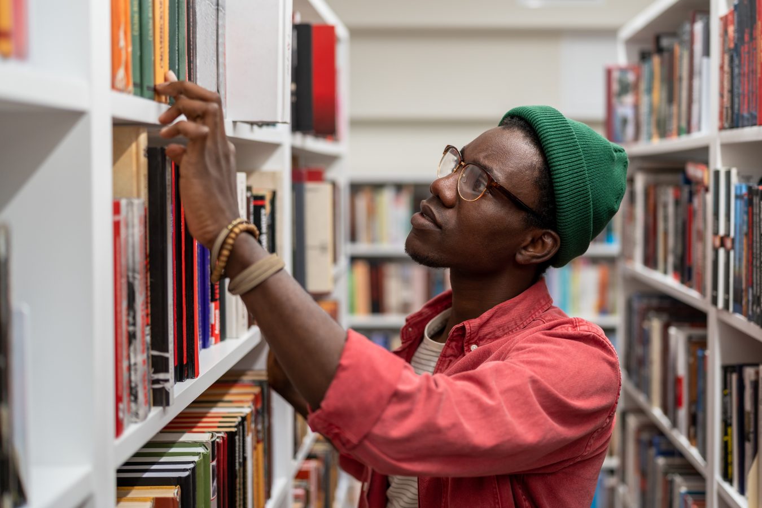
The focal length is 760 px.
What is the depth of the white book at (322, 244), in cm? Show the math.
Edge pixels: (319, 181), (319, 293)
Real size: about 31.5 cm
Apparent size = 293 - 181 = 112 px
Depth = focal length * real size / apparent size = 760 * 31.5 / 112 = 213.8 cm
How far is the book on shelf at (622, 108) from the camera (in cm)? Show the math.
Edge pixels: (621, 65), (621, 143)
Real size: about 27.8 cm
Apparent size = 143 - 65 = 78 px
Depth = focal length * real size / apparent size = 760 * 27.8 / 78 = 270.9 cm
